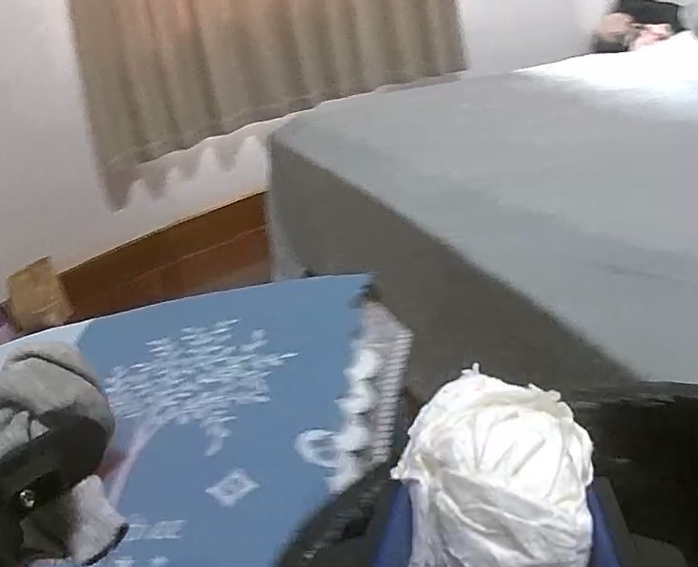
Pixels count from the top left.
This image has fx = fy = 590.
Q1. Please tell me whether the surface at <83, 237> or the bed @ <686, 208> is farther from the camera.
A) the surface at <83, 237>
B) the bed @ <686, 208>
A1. A

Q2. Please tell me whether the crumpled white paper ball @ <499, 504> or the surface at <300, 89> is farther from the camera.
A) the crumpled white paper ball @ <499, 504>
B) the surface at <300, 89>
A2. B

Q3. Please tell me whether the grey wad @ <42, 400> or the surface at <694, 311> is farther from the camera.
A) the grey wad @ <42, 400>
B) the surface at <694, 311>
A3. B

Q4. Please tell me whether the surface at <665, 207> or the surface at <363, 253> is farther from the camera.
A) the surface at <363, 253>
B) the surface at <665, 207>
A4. A

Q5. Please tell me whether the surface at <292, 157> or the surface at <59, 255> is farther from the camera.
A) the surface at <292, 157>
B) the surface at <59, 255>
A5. B

